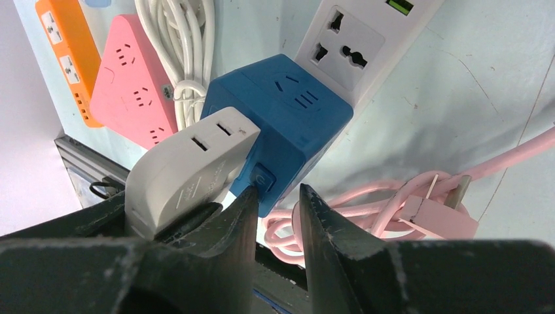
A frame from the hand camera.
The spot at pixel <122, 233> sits 109mm from the camera.
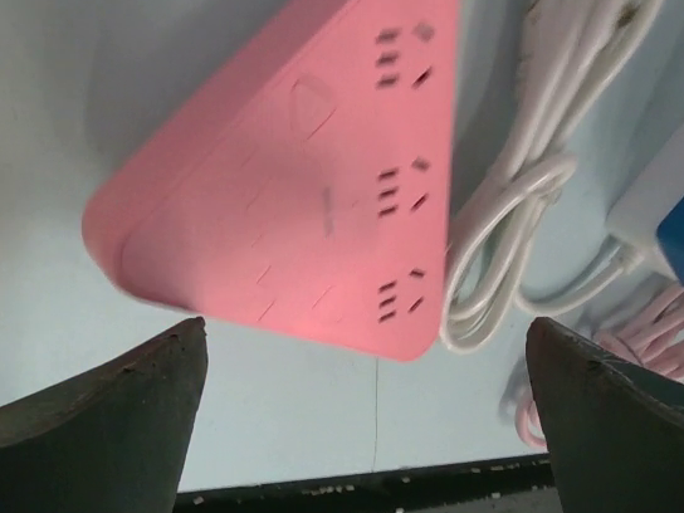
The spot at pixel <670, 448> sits 73mm from the camera.
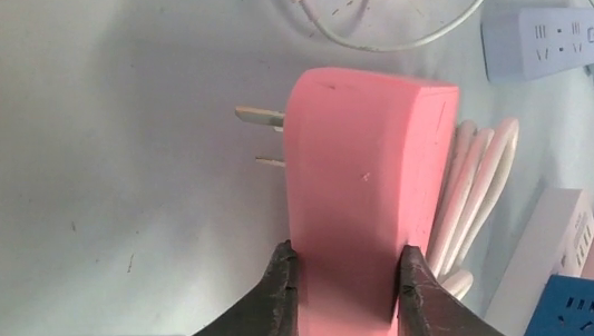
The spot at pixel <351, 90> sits 110mm from the camera.
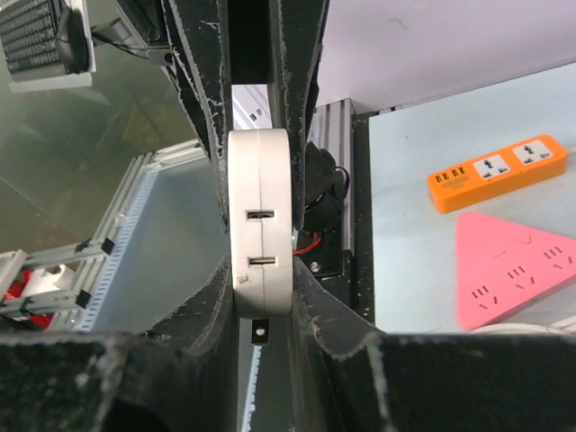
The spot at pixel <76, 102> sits 1215mm from the camera.
